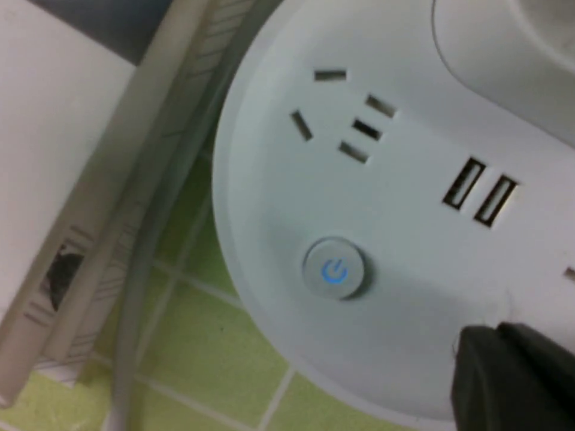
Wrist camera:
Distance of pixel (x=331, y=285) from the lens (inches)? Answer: Around 5.3 in
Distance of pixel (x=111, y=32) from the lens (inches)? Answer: Around 4.9 in
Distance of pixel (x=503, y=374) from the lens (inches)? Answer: Around 3.5 in
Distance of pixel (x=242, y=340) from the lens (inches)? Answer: Around 6.9 in
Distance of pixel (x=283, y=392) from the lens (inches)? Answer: Around 7.0 in
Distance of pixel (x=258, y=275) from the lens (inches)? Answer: Around 5.5 in
